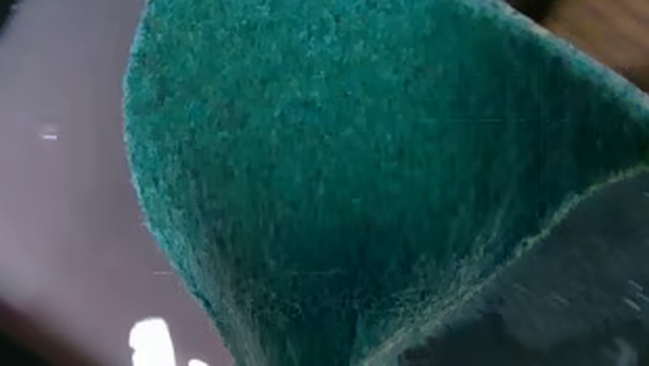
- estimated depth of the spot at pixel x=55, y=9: 27.2 cm
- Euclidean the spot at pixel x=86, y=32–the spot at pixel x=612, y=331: 24.1 cm
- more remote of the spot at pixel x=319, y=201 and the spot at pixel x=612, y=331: The spot at pixel x=612, y=331
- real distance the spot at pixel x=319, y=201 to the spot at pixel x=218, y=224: 1.3 cm
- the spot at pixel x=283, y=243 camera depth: 8.4 cm
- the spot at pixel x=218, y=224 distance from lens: 8.5 cm
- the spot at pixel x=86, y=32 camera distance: 27.3 cm
